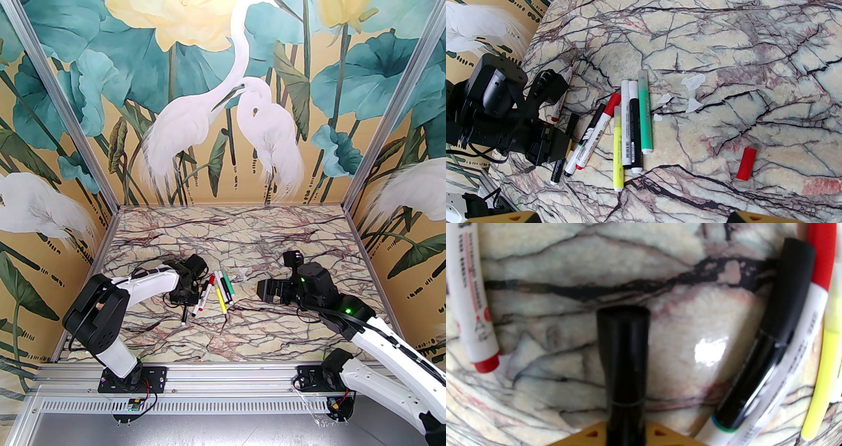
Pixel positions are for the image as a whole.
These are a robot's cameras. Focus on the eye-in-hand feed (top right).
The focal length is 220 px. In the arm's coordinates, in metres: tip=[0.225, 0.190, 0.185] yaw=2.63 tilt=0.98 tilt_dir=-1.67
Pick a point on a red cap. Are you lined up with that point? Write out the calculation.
Red cap: at (746, 164)
Going straight down, the gripper lands at: (717, 193)
Offset right in the image ~ 0.039 m
Offset up in the image ~ 0.031 m
Image right, in the arm's axes = (cos(yaw), sin(yaw)) = (cos(2.63), sin(2.63)) = (-0.872, 0.490)
Image up, in the arm's axes = (-sin(yaw), cos(yaw)) = (-0.490, -0.872)
Move = offset right * image right + offset up * image up = 0.039 * (-0.872, 0.490) + 0.031 * (-0.490, -0.872) = (-0.049, -0.008) m
Goal = tip + move = (0.225, 0.190) + (-0.049, -0.008) = (0.176, 0.182) m
Distance to move = sqrt((-0.049)**2 + (-0.008)**2) = 0.050 m
Lined up (within 0.02 m)? 0.050 >= 0.02, so no
